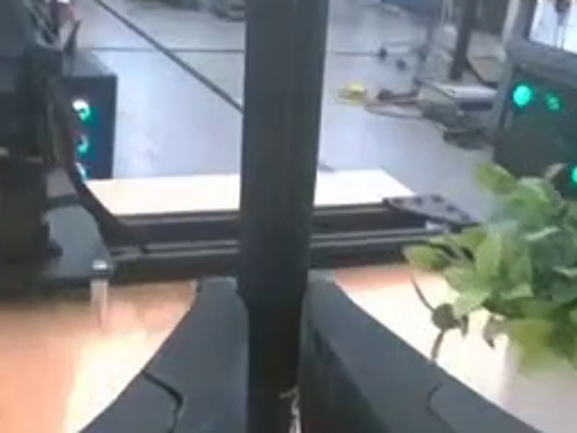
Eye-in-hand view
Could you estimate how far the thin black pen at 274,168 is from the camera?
3.6 inches.

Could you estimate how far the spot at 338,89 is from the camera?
171.6 inches.

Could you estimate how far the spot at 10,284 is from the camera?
17.3 inches.

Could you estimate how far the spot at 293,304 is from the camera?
3.8 inches.

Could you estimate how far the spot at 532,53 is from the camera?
140.3 inches.

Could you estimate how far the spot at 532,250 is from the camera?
14.2 inches.

